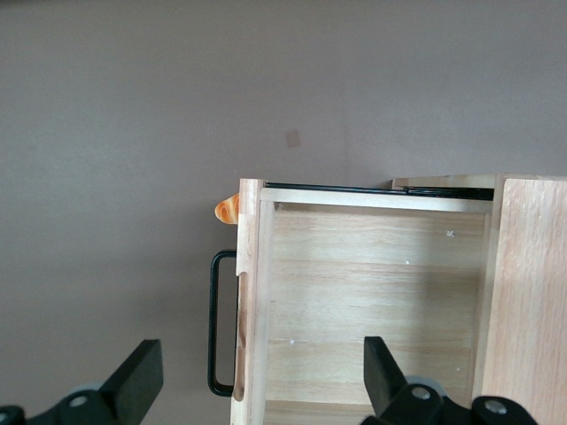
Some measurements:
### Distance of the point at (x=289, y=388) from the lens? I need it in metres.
It's 0.440 metres away.

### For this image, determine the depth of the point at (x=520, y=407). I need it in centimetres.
I'd estimate 9.3 centimetres.

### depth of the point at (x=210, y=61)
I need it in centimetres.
About 59.9 centimetres.

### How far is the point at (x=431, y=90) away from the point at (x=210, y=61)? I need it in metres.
I'd say 0.393 metres.

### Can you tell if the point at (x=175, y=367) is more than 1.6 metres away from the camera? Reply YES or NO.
NO

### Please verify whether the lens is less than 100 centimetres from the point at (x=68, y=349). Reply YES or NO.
YES

